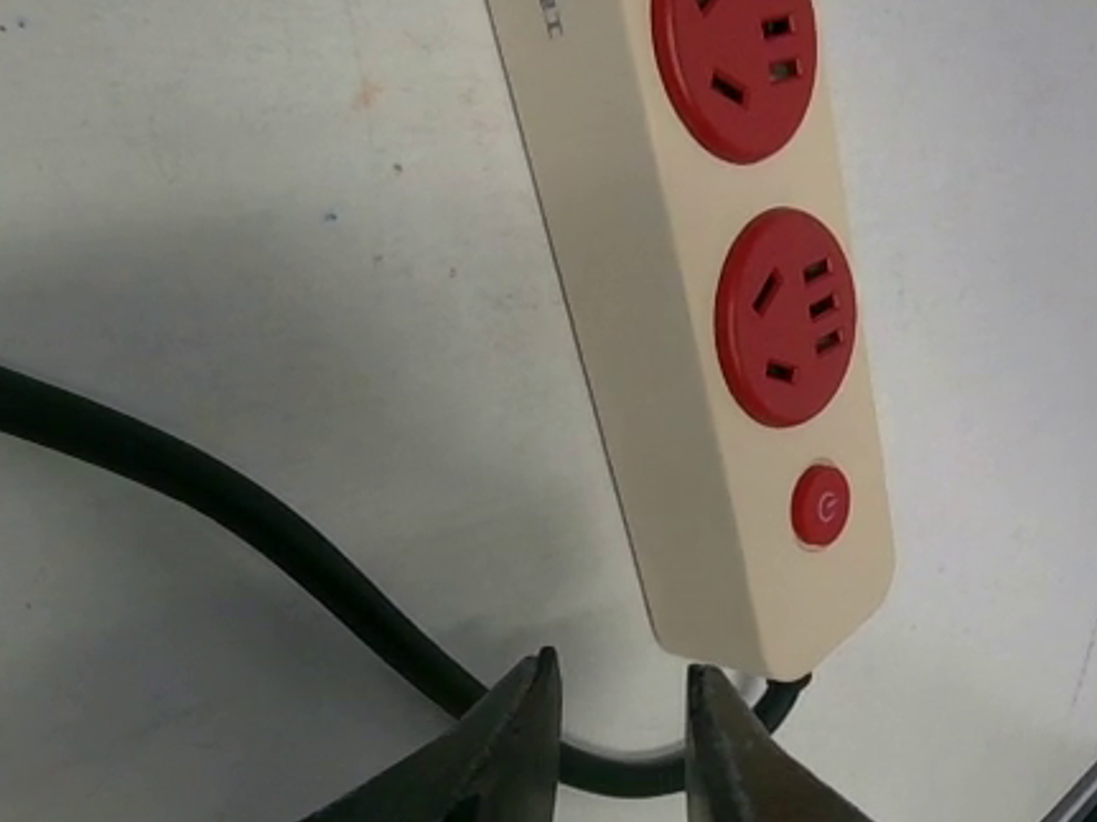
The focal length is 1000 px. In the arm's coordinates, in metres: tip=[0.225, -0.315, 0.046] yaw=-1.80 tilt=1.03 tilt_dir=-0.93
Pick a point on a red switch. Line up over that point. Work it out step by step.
Red switch: pixel (820, 505)
Going straight down, the gripper lands at: (479, 641)
Gap right in the picture ~ 0.051 m
Gap up in the picture ~ 0.023 m
Picture right, in the arm's axes = (cos(yaw), sin(yaw)) = (cos(-1.80), sin(-1.80)) = (-0.227, -0.974)
Picture up, in the arm's axes = (-sin(yaw), cos(yaw)) = (0.974, -0.227)
Move = gap right * picture right + gap up * picture up = 0.051 * (-0.227, -0.974) + 0.023 * (0.974, -0.227) = (0.011, -0.055) m
Goal = tip + move = (0.225, -0.315) + (0.011, -0.055) = (0.236, -0.370) m
Length of the move = sqrt(0.011**2 + (-0.055)**2) = 0.056 m
Lined up to begin with (within 0.02 m)? 0.056 >= 0.02, so no
